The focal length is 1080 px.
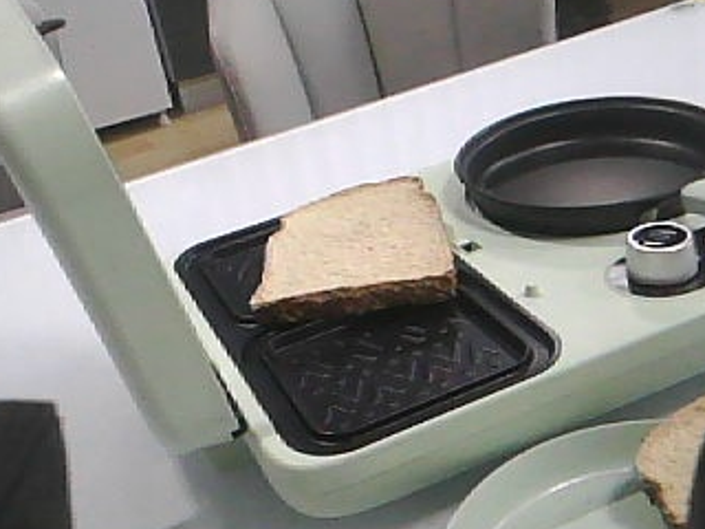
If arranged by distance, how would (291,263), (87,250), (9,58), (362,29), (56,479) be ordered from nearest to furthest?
1. (56,479)
2. (87,250)
3. (9,58)
4. (291,263)
5. (362,29)

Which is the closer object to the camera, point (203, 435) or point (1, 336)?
point (203, 435)

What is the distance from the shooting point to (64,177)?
0.365m

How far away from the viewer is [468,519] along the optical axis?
1.519 ft

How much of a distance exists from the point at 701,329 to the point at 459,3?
105.0cm

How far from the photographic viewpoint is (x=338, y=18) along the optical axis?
1477mm

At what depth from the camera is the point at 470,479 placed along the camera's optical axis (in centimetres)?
50.9

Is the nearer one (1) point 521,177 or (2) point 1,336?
(1) point 521,177

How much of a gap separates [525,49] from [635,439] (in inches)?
41.11

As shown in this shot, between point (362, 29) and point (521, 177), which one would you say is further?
point (362, 29)

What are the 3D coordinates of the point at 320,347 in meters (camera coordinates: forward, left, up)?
(0.542, 0.016, -0.041)

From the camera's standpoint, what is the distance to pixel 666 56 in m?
1.000

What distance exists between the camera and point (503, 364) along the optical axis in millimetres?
498

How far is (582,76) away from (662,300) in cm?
51.8

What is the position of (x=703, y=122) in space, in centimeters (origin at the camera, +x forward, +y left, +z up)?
(65.7, -21.5, 8.7)

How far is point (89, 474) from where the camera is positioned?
57.4 centimetres

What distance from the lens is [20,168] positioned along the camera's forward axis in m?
0.366

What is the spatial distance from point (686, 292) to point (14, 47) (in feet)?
1.055

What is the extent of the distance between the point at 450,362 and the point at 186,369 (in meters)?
0.148

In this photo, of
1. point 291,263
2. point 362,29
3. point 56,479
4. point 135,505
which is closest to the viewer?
point 56,479

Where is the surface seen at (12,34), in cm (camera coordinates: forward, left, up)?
(43.4, 13.6, 9.2)

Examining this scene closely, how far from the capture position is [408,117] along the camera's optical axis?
97.2 centimetres

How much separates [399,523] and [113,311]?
0.598ft
